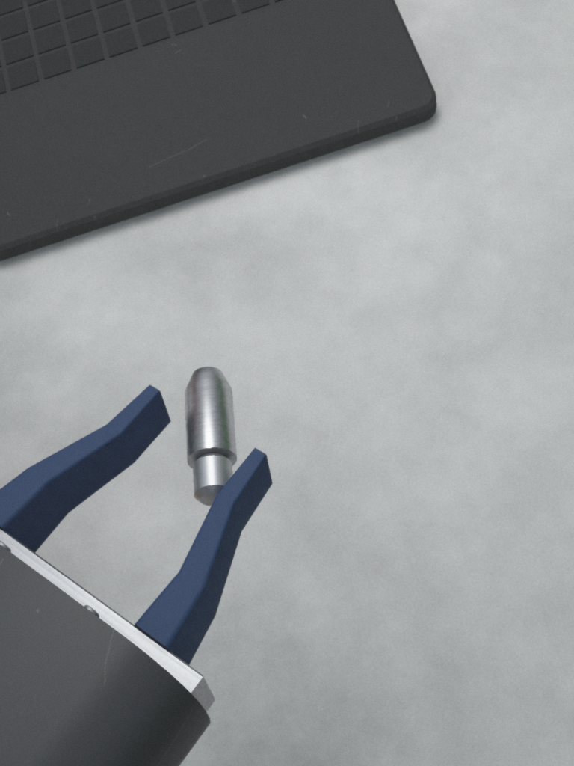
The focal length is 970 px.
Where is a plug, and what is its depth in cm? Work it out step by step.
Location: (209, 431)
Opposite edges: (186, 437), (234, 435)
Apparent size = √((234 - 186)² + (437 - 435)²) = 48 px
Actual size ≈ 1.5 cm
Distance = focal length · actual size / apparent size = 970 · 1.5 / 48 = 30.3 cm
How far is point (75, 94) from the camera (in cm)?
52.7
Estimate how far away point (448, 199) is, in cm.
47.8
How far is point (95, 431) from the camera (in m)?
0.305
